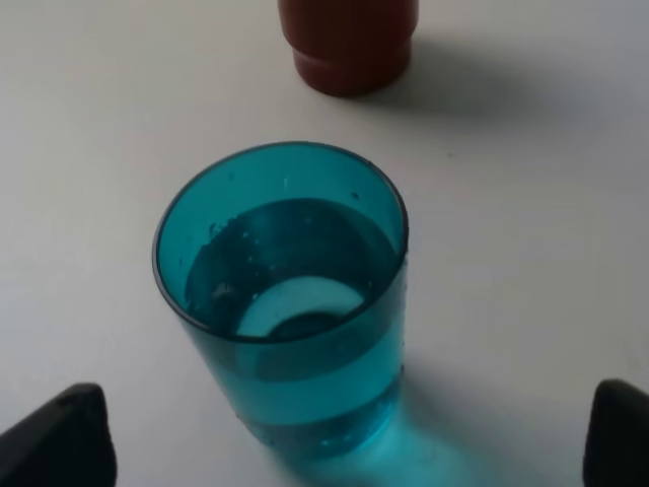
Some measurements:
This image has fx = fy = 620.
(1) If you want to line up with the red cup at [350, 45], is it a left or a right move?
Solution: I'm going with right.
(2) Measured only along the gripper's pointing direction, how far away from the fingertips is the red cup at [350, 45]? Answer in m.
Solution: 0.239 meters forward.
